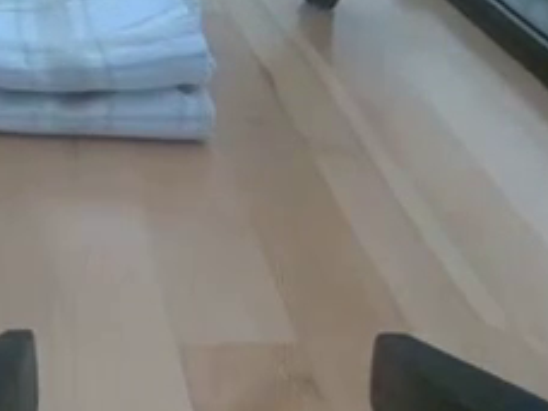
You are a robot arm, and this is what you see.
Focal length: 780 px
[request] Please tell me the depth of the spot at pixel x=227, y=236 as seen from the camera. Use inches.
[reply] 13.3 in
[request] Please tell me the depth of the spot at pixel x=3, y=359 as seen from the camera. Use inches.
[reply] 3.6 in
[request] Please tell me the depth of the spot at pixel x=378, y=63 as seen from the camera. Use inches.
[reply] 20.5 in
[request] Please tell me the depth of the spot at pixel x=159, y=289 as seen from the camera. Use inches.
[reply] 11.9 in
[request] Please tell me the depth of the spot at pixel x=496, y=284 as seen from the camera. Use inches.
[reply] 14.0 in
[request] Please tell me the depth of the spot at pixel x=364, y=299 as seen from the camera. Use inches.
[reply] 12.8 in
